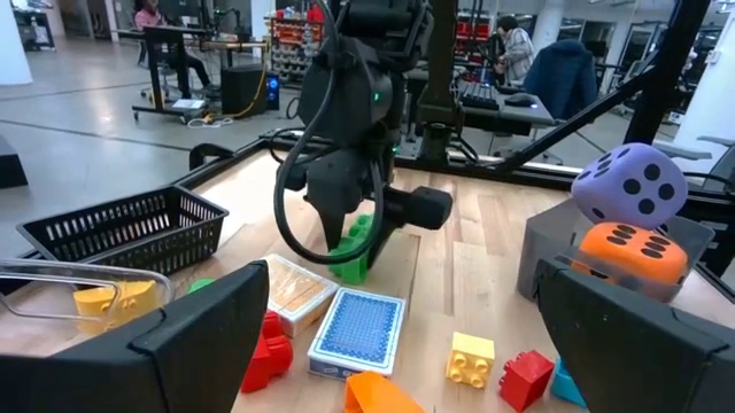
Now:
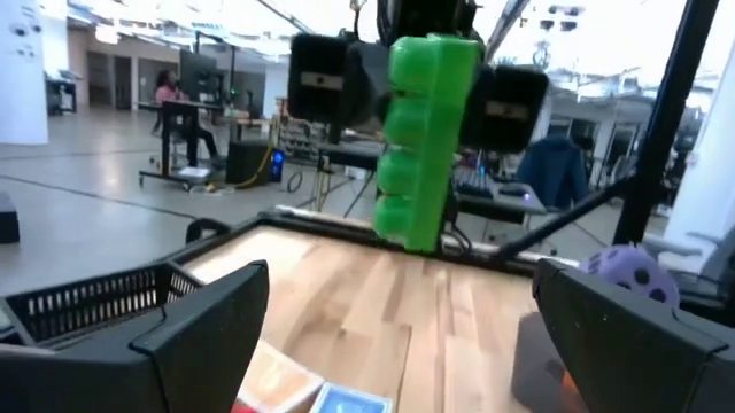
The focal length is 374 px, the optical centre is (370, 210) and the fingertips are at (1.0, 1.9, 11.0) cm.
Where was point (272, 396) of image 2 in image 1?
[291, 301]
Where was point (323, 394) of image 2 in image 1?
[338, 297]
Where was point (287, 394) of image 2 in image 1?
[305, 299]
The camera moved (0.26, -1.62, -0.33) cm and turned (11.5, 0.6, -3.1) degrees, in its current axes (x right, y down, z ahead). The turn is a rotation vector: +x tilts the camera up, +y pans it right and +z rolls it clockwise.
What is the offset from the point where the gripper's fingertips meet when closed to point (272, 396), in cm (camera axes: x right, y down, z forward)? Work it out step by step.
Same point in image 1: (291, 301)
Lens distortion: small, but the parallax is too slight for a reliable depth
Depth by eye ≈ 31.5 cm
Right of the camera ≈ -8.4 cm
Down from the camera ≈ 15.9 cm
From the fingertips = (right, down, depth) - fingertips = (-8.4, 15.9, 31.5) - (1.0, 1.9, 11.0) = (-9.4, 14.0, 20.5) cm
Is that point where the fingertips would close? no
